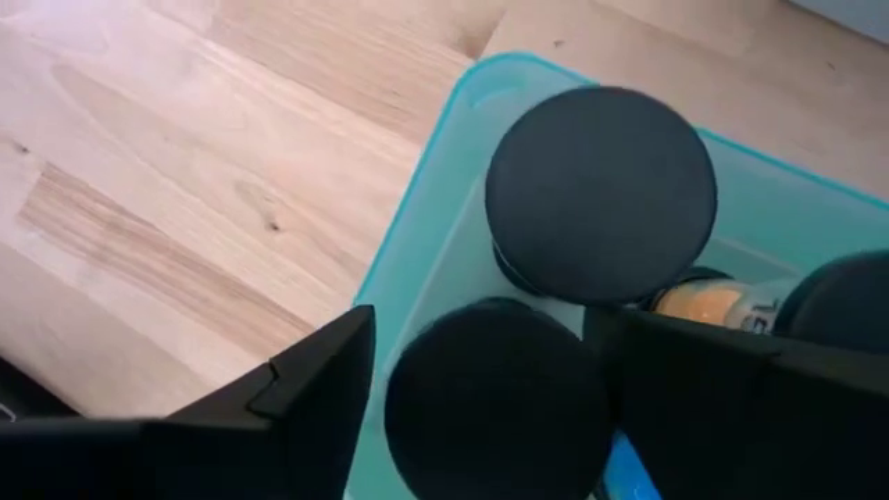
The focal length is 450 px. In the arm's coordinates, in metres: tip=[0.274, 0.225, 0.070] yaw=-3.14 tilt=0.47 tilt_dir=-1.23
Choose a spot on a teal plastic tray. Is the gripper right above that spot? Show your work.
Teal plastic tray: pixel (418, 250)
Spot straight below the gripper: (486, 325)
Offset right in the image ≈ -0.036 m
Offset up in the image ≈ 0.025 m
Image right, in the arm's axes = (cos(yaw), sin(yaw)) = (cos(-3.14), sin(-3.14)) = (-1.000, -0.002)
Image up, in the arm's axes = (-sin(yaw), cos(yaw)) = (0.002, -1.000)
Move = offset right · image right + offset up · image up = -0.036 · (-1.000, -0.002) + 0.025 · (0.002, -1.000) = (0.036, -0.025) m
New position = tip + move = (0.274, 0.225) + (0.036, -0.025) = (0.310, 0.200) m
Distance to move = √(0.036² + (-0.025)²) = 0.044 m
Lined up (within 0.02 m)? 0.044 ≥ 0.02, so no
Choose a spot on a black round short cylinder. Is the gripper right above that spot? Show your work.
Black round short cylinder: pixel (493, 404)
Spot straight below the gripper: (486, 325)
Offset right in the image ≈ 0.003 m
Offset up in the image ≈ -0.012 m
Image right, in the arm's axes = (cos(yaw), sin(yaw)) = (cos(-3.14), sin(-3.14)) = (-1.000, -0.002)
Image up, in the arm's axes = (-sin(yaw), cos(yaw)) = (0.002, -1.000)
Move = offset right · image right + offset up · image up = 0.003 · (-1.000, -0.002) + (-0.012) · (0.002, -1.000) = (-0.003, 0.012) m
New position = tip + move = (0.274, 0.225) + (-0.003, 0.012) = (0.271, 0.237) m
Distance to move = √((-0.003)² + 0.012²) = 0.012 m
Lined up (within 0.02 m)? 0.012 < 0.02, so yes
